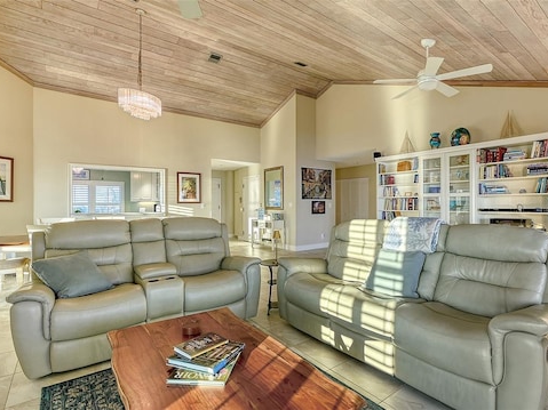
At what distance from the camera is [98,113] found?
6.97 meters

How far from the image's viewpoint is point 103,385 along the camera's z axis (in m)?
2.23

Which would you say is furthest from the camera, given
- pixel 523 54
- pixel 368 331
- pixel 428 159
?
pixel 428 159

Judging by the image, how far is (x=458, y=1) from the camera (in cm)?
263

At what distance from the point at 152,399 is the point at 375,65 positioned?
5.27 m

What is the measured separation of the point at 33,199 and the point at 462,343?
7.30 m

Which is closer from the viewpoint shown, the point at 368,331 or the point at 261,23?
the point at 368,331

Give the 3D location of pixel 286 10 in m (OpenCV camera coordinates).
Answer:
(0.17, -2.34, 3.84)

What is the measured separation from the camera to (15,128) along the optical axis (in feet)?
19.4

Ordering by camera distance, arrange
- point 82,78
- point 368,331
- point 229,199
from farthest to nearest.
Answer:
point 229,199 > point 82,78 > point 368,331

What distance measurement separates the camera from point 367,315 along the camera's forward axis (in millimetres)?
2178

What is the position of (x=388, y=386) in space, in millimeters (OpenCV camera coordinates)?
(761, 1199, 2053)

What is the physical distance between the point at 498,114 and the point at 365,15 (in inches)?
108

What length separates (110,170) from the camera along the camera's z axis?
7.43 meters

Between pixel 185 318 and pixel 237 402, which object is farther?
pixel 185 318

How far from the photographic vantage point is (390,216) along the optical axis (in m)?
5.94

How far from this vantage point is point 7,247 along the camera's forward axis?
4033 mm

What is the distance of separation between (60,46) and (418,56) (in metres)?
5.50

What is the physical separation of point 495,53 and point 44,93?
752 cm

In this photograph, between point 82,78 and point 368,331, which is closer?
point 368,331

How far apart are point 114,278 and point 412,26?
12.9ft

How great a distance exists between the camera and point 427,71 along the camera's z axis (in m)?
3.34

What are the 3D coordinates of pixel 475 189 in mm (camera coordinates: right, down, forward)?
(3056, -242, 4604)
